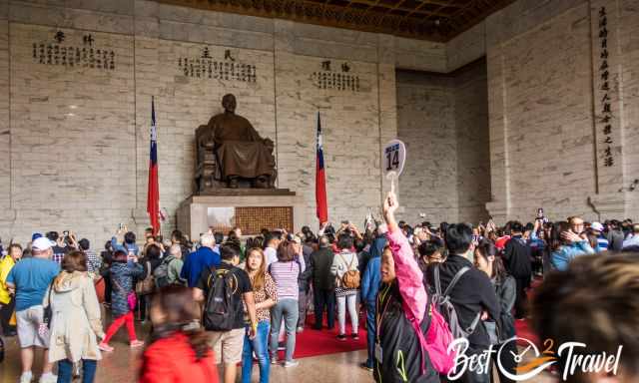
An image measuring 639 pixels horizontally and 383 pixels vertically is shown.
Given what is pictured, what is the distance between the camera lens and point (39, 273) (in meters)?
4.48

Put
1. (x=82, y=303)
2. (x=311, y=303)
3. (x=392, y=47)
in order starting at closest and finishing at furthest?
(x=82, y=303) < (x=311, y=303) < (x=392, y=47)

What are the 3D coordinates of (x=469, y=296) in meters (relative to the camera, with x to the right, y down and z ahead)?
(0.79, 0.56, 2.61)

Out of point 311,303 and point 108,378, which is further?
point 311,303

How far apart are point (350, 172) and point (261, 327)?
11.3m

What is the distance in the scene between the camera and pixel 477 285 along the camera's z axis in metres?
2.62

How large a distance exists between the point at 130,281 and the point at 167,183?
305 inches

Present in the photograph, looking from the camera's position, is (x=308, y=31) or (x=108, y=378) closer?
(x=108, y=378)

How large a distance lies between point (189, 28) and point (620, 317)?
46.5 feet

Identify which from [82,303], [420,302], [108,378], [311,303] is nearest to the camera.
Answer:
[420,302]

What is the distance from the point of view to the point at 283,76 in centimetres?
1449

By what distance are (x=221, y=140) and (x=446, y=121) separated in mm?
9182

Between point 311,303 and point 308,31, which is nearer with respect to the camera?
point 311,303

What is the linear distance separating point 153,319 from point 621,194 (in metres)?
11.7

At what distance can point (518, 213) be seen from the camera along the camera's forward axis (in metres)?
13.8

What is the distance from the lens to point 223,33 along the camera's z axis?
1387cm

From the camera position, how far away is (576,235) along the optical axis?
386 cm

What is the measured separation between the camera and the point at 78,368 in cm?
494

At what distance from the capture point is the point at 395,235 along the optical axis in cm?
229

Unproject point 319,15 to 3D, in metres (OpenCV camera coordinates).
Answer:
(0.02, -5.39, 15.09)

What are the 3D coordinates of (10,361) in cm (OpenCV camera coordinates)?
(-336, 185, 537)

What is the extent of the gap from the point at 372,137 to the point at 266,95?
363cm

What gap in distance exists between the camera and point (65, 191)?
12.1 m
